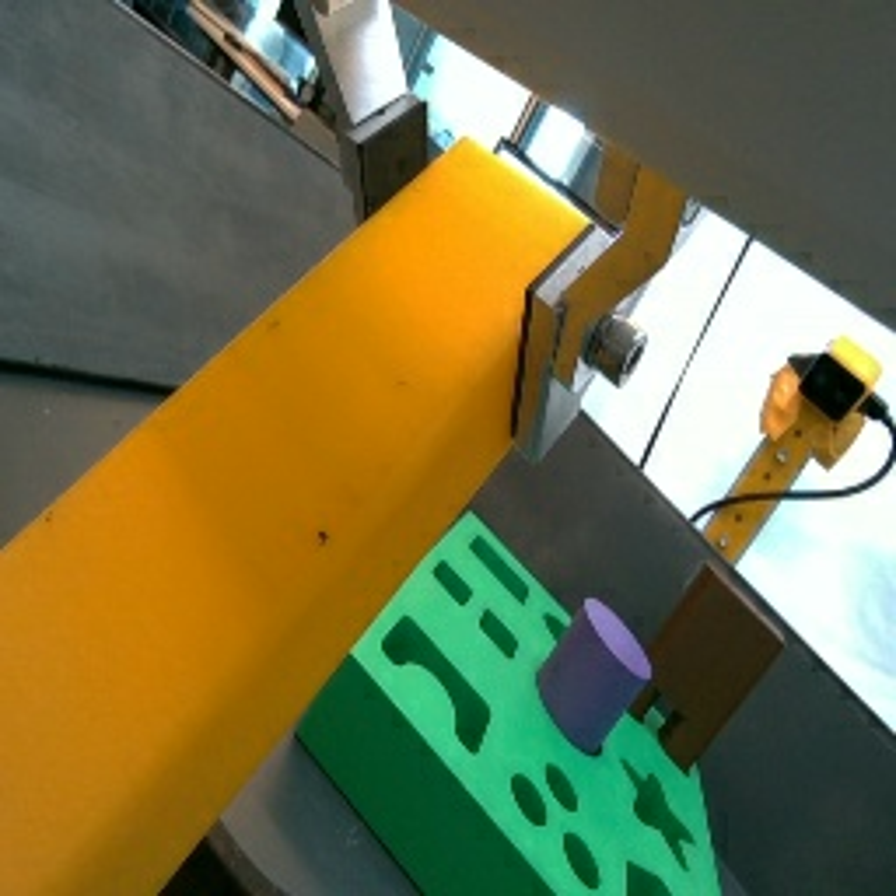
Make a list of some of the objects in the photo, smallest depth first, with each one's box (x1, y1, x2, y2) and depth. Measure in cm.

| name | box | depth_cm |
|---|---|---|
| green shape sorter block | [298, 514, 718, 896] | 25.9 |
| purple cylinder | [539, 598, 651, 752] | 31.6 |
| brown rectangular block | [630, 564, 784, 770] | 37.9 |

